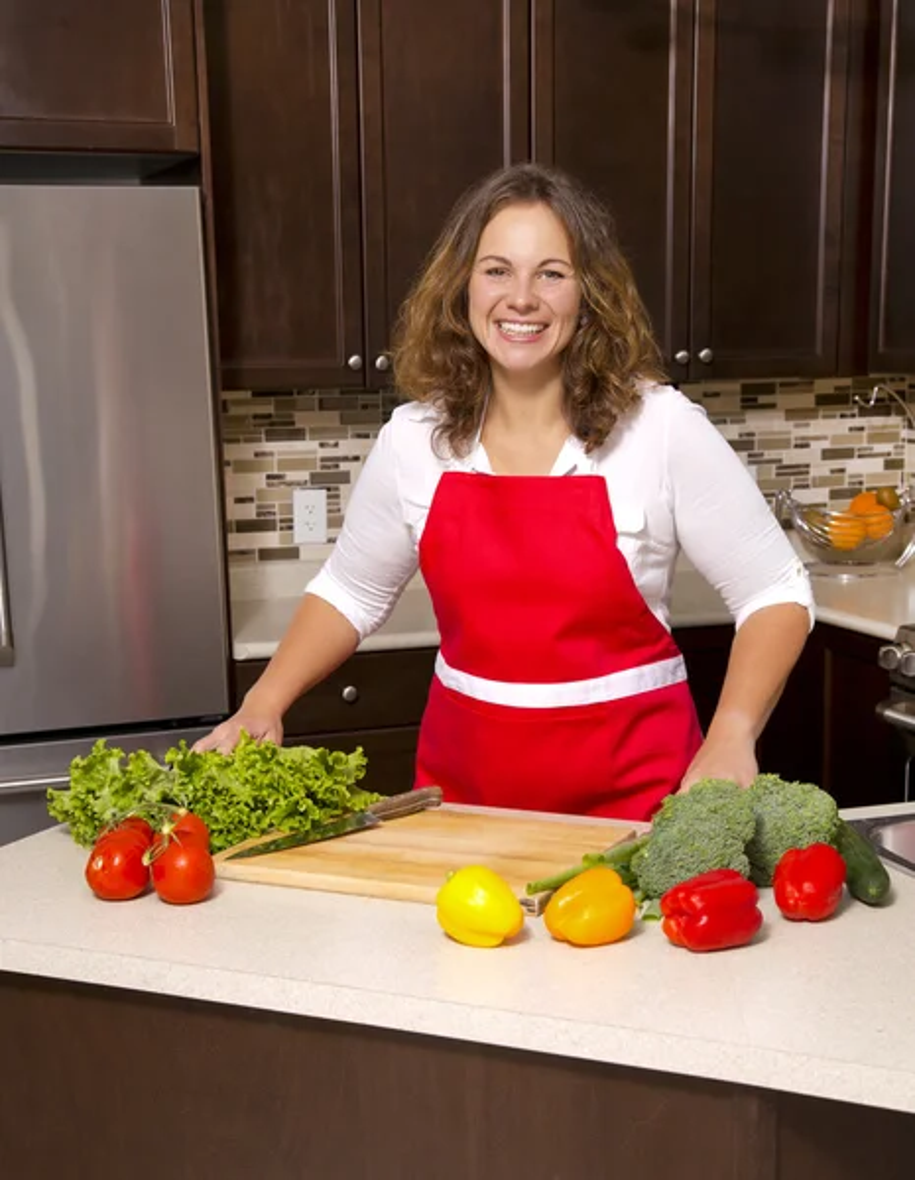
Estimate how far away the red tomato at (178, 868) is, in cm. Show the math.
Endpoints: (182, 839), (182, 906)
Physical size ~ 7.0 cm
Apparent size = 906 - 839 = 67 px
Focal length ~ 1590 px
Depth = focal length * physical size / apparent size = 1590 * 7.0 / 67 = 166.1 cm
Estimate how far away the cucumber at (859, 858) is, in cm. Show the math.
Endpoints: (849, 823), (874, 907)
Physical size ~ 9.1 cm
Apparent size = sqrt((874 - 849)**2 + (907 - 823)**2) = 88 px
Depth = focal length * physical size / apparent size = 1590 * 9.1 / 88 = 164.4 cm
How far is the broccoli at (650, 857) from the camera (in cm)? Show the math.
Endpoints: (527, 887), (755, 831)
Physical size ~ 23.9 cm
Apparent size = sqrt((755 - 527)**2 + (887 - 831)**2) = 235 px
Depth = focal length * physical size / apparent size = 1590 * 23.9 / 235 = 161.7 cm
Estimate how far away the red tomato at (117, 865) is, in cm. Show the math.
Endpoints: (118, 828), (118, 902)
Physical size ~ 7.9 cm
Apparent size = 902 - 828 = 74 px
Depth = focal length * physical size / apparent size = 1590 * 7.9 / 74 = 169.7 cm
